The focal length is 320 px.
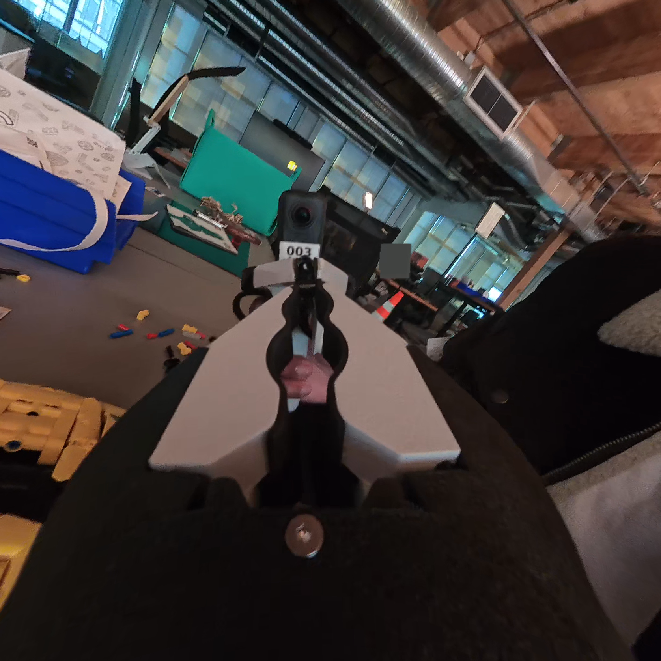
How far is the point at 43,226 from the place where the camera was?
12.76 inches

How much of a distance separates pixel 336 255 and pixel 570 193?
4.456 m

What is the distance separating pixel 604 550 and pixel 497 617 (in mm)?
294

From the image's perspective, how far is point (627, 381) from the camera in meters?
0.266

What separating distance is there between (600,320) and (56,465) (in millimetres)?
403

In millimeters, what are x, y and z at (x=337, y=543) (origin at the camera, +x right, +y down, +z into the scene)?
(1, 33, 51)

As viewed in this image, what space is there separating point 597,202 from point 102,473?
5893 millimetres

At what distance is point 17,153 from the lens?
1.080ft

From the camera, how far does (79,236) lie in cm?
34.0

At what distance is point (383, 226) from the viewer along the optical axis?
4.162ft

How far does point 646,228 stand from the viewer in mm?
4630

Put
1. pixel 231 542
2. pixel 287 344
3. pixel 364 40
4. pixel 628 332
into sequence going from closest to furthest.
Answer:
1. pixel 231 542
2. pixel 287 344
3. pixel 628 332
4. pixel 364 40

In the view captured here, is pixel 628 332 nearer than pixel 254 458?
No

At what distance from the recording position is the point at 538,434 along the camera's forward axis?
286mm

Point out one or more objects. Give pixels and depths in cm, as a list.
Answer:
- blue bin (15, 198): 30.3 cm

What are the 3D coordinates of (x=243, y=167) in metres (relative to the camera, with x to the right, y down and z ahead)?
(-0.345, -0.641, 1.190)

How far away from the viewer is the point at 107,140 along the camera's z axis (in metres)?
0.441

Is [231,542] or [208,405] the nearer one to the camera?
[231,542]
